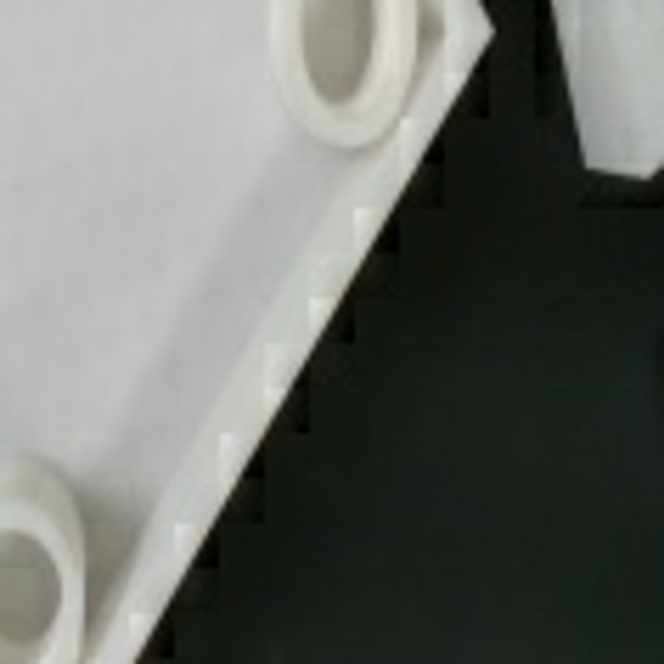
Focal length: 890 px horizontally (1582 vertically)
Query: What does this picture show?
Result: It shows a blurry close-up of a pale piece with raised rings beside a dark area, with another pale piece in the top right corner.
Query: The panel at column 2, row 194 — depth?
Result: 8.7 inches
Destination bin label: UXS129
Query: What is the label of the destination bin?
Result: UXS129
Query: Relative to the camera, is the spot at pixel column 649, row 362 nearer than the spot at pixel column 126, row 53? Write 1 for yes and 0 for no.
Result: 0
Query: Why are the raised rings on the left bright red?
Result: They aren't red; they're off-white.
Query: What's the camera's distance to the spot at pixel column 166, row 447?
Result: 9.3 inches
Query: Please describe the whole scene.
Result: A pale, flat piece with a slanted straight edge fills the left side, with two raised rounded rings on it. The rest is mostly a very dark, plain area, with part of another pale piece at the top right. The picture is blurry and blocky.
